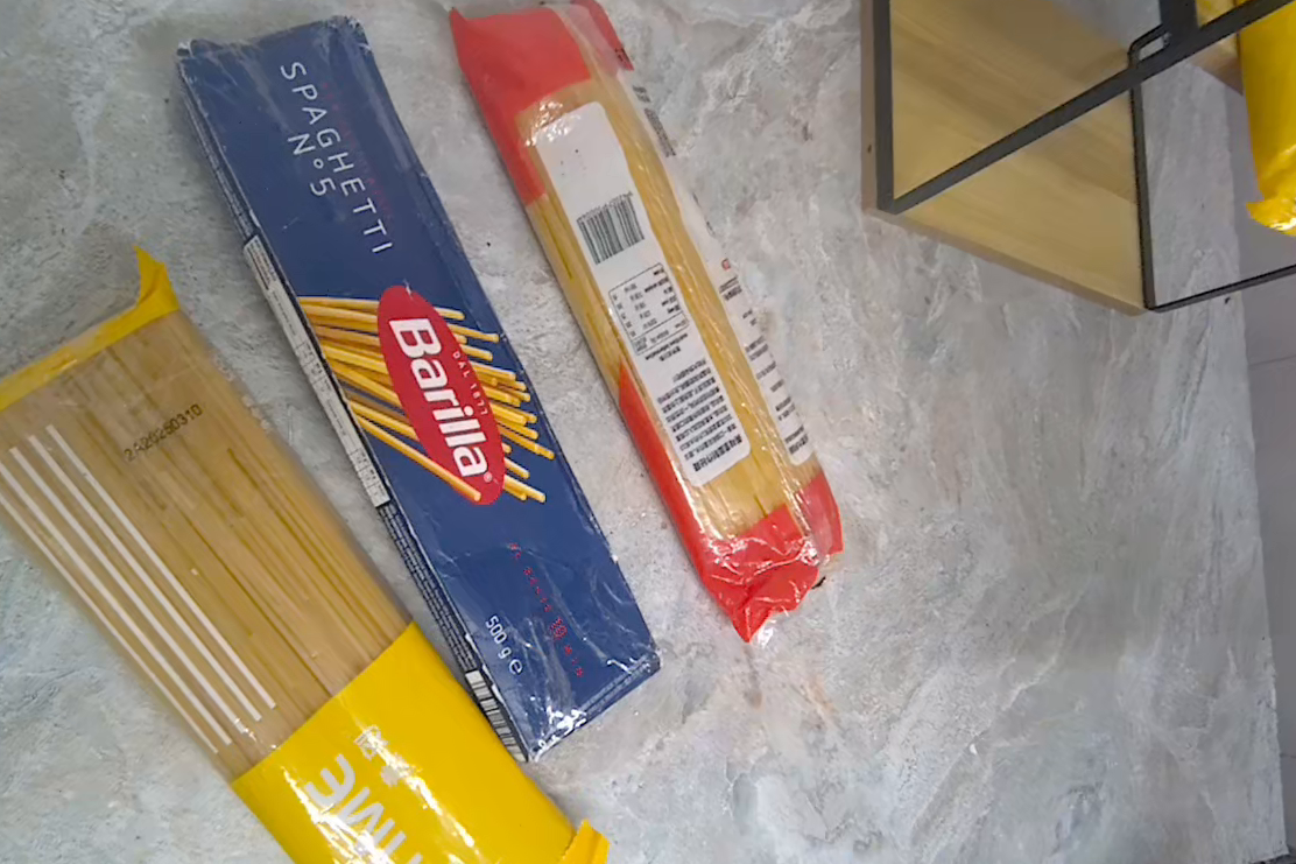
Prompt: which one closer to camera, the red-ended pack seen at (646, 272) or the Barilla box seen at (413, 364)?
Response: the Barilla box

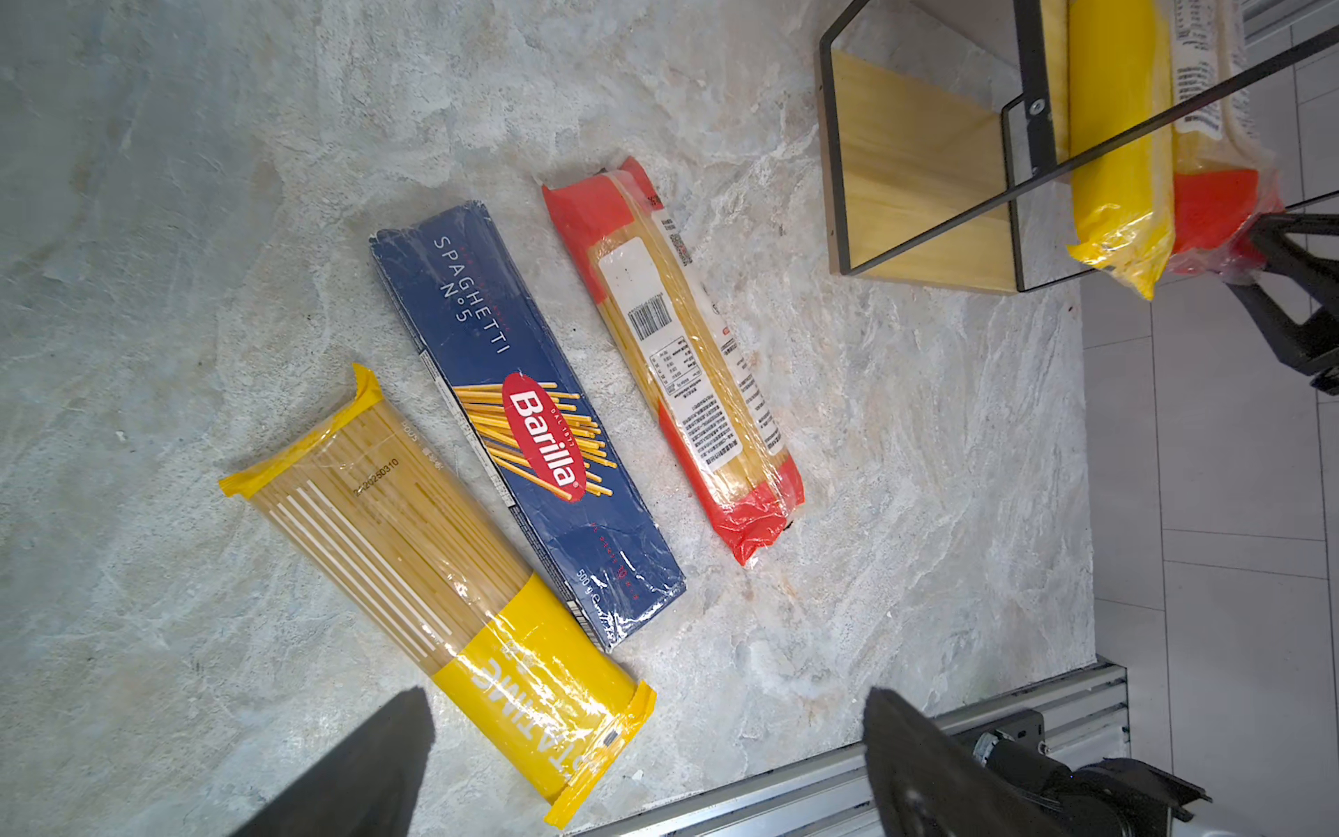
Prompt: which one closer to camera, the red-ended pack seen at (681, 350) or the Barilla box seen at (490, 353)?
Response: the Barilla box

